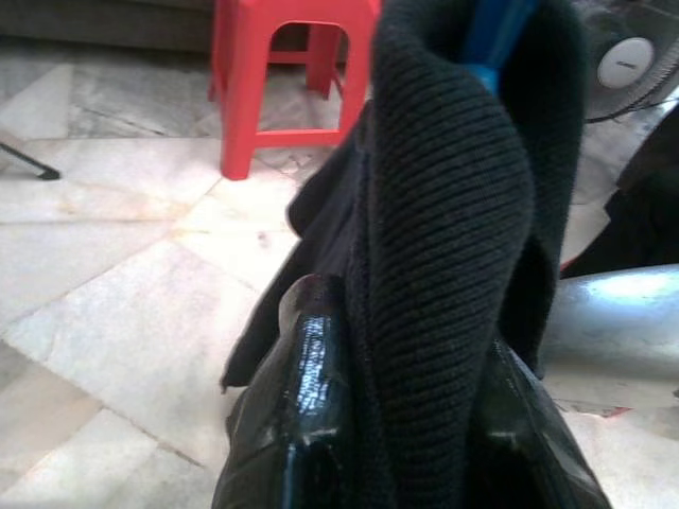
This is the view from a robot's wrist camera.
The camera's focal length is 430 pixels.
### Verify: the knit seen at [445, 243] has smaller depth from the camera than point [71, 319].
Yes

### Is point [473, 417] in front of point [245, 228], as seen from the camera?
Yes

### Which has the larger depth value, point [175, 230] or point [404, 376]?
Point [175, 230]

